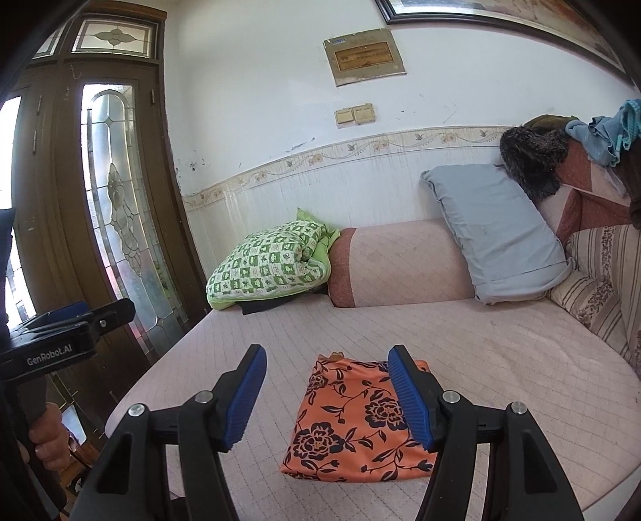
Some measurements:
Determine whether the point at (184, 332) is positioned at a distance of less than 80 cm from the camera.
no
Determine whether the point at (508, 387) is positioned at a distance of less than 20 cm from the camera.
no
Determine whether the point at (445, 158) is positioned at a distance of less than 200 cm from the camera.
yes
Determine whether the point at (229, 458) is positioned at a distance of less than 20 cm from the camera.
no
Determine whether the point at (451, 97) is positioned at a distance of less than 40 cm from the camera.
no
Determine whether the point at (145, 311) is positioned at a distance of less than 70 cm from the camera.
no
